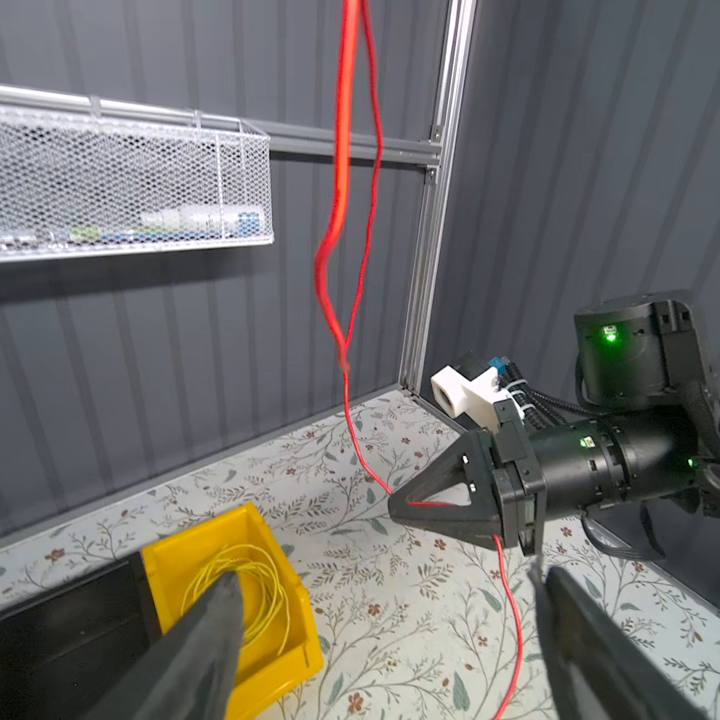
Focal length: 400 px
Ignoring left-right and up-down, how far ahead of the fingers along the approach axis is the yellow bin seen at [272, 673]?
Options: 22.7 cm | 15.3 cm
15.3 cm

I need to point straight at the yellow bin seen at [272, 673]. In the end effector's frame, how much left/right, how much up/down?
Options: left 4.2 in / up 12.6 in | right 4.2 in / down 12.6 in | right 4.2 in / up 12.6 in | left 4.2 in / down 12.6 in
left 4.2 in / down 12.6 in

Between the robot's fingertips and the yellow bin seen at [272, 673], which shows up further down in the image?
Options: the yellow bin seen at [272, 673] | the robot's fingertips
the yellow bin seen at [272, 673]

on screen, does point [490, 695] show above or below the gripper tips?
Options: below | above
below

